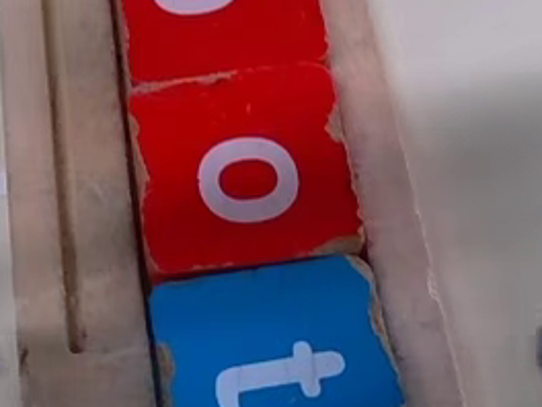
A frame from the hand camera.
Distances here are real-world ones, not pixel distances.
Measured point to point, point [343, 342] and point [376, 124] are 3.9cm apart.
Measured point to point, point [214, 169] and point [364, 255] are 2.4cm apart.
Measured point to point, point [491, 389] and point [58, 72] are 8.2cm apart.
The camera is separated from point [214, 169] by 11.7cm.
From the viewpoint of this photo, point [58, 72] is 13.1cm away.
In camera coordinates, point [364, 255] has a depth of 11.5cm.
